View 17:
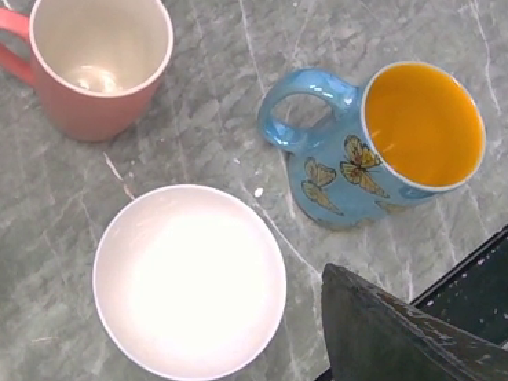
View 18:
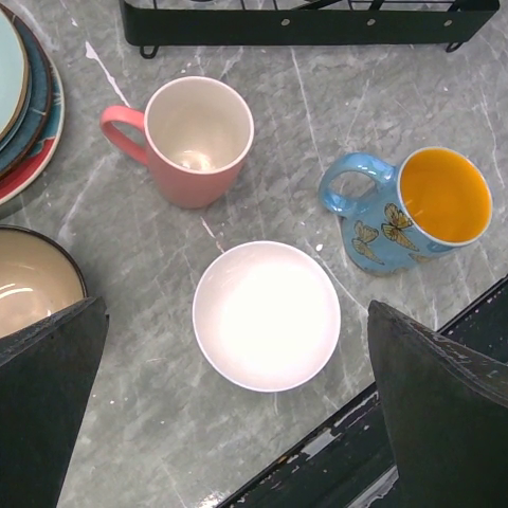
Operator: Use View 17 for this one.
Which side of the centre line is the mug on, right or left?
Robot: left
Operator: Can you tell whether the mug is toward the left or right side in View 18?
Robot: right
